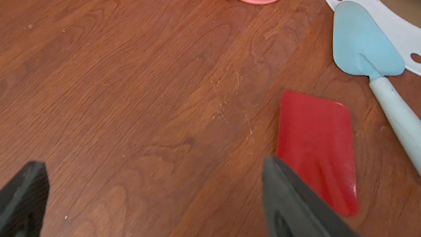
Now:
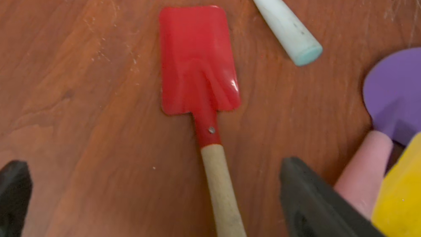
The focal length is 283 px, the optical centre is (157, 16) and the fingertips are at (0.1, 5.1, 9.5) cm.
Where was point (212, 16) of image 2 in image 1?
[335, 113]
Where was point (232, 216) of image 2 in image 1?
out of view
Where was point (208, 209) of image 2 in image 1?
out of view
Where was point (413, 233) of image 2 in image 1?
out of view
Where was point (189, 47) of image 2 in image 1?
[308, 136]
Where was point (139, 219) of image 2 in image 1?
out of view
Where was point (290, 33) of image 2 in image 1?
out of view
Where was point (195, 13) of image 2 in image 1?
[318, 105]
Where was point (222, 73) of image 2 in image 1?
[341, 174]
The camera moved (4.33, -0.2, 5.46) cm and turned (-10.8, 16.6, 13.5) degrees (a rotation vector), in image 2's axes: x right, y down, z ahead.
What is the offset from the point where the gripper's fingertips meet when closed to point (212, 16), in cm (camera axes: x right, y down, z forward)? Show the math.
In image 1: (335, 113)
Lens distortion: small
Corrected for the turn = (335, 113) rotated by (10.8, -16.6, -13.5) degrees = (241, 20)
Disparity in x = 241 - 212 = 29 px
Pixels from centre = 241 - 157 = 84 px
Depth = (focal length * move right - pixels from centre * move ahead) / disparity = (283 * 4.33 - 84 * 5.46) / 29 = (1225.39 - 458.64) / 29 = 766.75 / 29 = 26.4 cm
Right of the camera = (x - centre x) * depth / focal length = (212 - 157) * 26.4 / 283 = 5.1 cm
Down from the camera = (y - centre y) * depth / focal length = (16 - 16) * 26.4 / 283 = 0.0 cm
From the fingertips = (right, down, depth) - fingertips = (5.1, 0.0, 26.4) - (0.1, 5.1, 9.5) = (5.0, -5.1, 16.9) cm
Would the fingertips close on that exact spot? no
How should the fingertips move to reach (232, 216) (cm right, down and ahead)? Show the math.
In image 1: out of view, so can't triangulate
Estimated depth ≈ 18.4 cm
Right of the camera ≈ 5.0 cm
Down from the camera ≈ 12.2 cm
From the fingertips = (right, down, depth) - fingertips = (5.0, 12.2, 18.4) - (0.1, 5.1, 9.5) = (4.9, 7.1, 8.9) cm
Would the fingertips close on that exact spot? no
